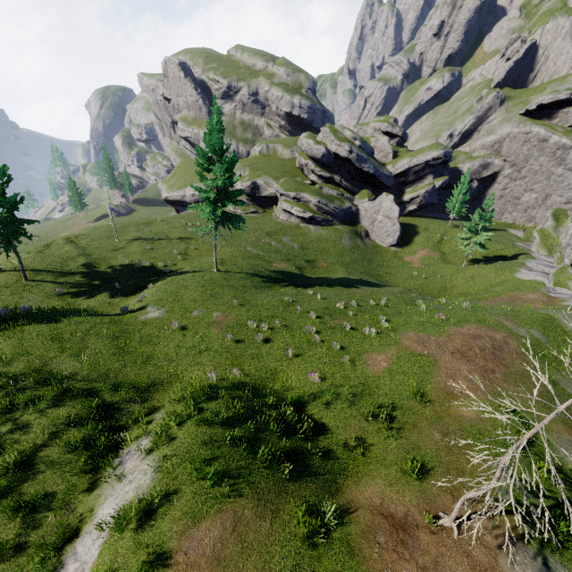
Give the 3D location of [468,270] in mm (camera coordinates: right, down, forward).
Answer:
(26861, -2299, 42031)

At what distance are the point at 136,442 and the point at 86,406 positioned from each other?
10.9 feet

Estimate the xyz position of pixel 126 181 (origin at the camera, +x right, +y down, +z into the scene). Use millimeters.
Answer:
(-40895, -26690, 73312)

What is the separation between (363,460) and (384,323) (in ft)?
37.3

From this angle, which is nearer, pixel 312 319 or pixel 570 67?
pixel 312 319

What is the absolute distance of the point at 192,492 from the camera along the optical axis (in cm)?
929

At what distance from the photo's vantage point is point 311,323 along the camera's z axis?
21.3m

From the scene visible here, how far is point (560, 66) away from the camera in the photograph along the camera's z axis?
64500 mm

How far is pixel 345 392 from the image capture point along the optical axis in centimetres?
1530

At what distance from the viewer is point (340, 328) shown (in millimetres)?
20641

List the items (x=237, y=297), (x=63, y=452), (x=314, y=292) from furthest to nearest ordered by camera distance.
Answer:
1. (x=314, y=292)
2. (x=237, y=297)
3. (x=63, y=452)

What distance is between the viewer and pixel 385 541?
8.79 meters

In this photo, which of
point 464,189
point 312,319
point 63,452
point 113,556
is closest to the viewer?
point 113,556

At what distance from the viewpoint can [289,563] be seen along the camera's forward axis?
811cm

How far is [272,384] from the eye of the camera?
1581 centimetres

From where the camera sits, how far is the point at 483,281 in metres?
38.3

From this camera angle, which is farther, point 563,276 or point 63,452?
point 563,276

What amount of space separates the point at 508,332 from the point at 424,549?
17.1 m

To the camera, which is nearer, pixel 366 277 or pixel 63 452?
pixel 63 452

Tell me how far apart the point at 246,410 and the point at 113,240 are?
1339 inches

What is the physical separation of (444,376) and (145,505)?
51.1ft

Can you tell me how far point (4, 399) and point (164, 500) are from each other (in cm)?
1018

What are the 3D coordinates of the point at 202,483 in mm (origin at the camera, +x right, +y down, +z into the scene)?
(-2794, 6619, 9562)
